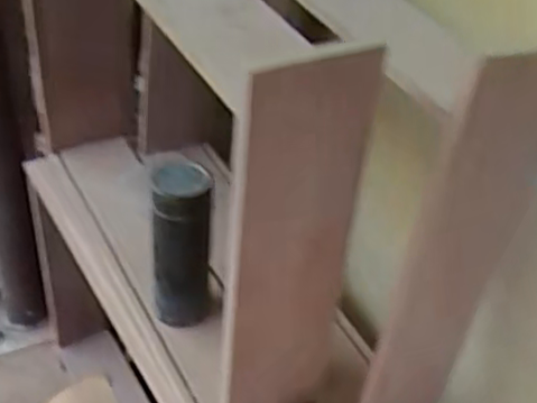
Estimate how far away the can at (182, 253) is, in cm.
90.2
